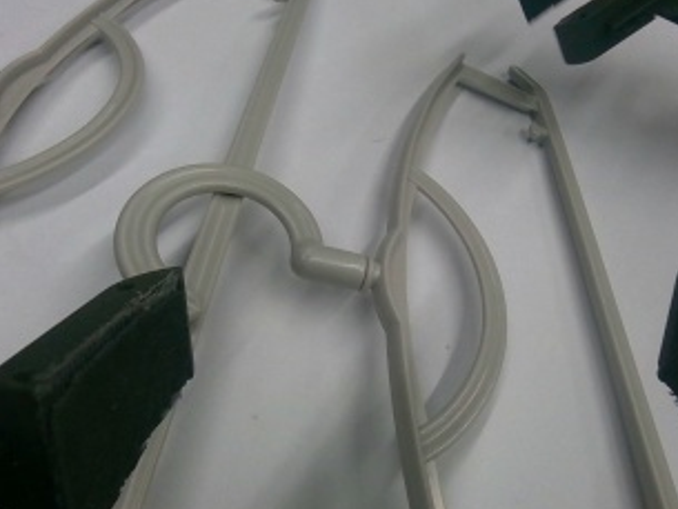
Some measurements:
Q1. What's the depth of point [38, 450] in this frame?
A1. about 2.3 in

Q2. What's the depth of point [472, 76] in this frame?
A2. about 10.9 in

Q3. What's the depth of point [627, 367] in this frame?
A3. about 7.0 in

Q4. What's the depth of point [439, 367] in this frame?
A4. about 6.7 in

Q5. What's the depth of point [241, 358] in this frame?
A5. about 6.4 in

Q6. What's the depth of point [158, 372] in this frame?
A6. about 3.2 in

